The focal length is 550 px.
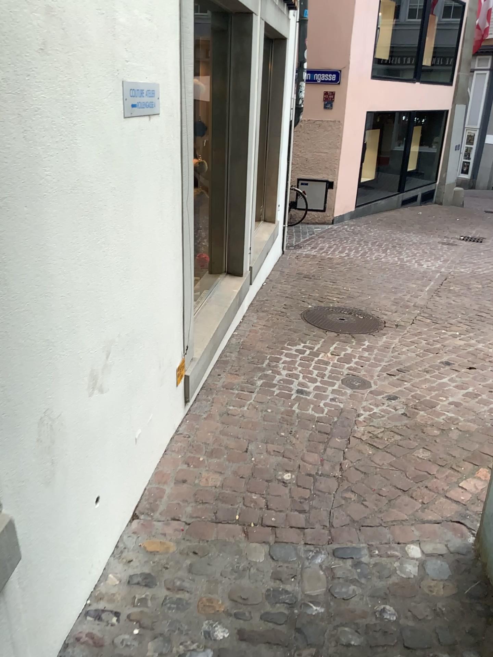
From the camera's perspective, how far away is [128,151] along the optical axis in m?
1.83

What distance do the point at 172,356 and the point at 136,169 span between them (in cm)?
108

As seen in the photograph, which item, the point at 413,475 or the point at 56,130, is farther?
the point at 413,475

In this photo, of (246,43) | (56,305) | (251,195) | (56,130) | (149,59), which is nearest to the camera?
(56,130)

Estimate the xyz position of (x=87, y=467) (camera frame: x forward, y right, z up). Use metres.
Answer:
(1.71, -0.49, -0.46)

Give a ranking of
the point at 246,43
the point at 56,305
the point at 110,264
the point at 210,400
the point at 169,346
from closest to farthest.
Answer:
the point at 56,305 < the point at 110,264 < the point at 169,346 < the point at 210,400 < the point at 246,43

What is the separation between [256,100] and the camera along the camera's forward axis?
4.05 metres

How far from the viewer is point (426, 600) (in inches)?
74.6

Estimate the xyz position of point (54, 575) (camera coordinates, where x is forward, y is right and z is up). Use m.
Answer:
(1.59, -0.56, -0.74)

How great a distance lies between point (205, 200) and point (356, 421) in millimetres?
2239

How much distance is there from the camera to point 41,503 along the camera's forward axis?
1.39 metres

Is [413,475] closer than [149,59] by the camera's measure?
No

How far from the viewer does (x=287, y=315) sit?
478cm

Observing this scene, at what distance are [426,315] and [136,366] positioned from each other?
3.53 metres

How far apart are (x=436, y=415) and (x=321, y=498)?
1062 mm

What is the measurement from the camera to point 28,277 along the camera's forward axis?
4.14 ft

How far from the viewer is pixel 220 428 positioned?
2924 mm

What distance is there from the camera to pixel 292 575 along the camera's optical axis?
6.57 feet

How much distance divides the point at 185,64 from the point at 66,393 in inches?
58.6

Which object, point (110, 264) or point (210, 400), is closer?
point (110, 264)

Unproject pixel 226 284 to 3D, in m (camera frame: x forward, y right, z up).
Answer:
(4.32, -0.15, 0.29)

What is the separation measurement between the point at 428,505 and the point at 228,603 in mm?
1012

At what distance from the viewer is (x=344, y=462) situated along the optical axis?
8.87 feet
